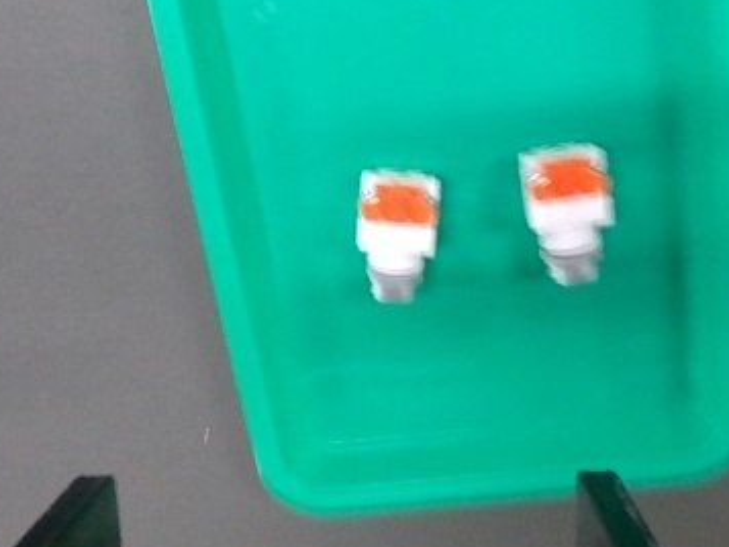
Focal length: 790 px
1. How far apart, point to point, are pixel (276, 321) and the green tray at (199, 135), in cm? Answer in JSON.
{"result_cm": 11.0}
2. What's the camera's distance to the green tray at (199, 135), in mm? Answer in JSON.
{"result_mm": 374}
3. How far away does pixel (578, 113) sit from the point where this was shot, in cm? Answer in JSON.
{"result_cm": 38.1}
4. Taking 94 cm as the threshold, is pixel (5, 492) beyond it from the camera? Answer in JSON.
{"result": false}
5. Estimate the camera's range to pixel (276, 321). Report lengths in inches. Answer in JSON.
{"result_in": 16.9}
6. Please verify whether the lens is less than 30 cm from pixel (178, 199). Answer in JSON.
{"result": false}
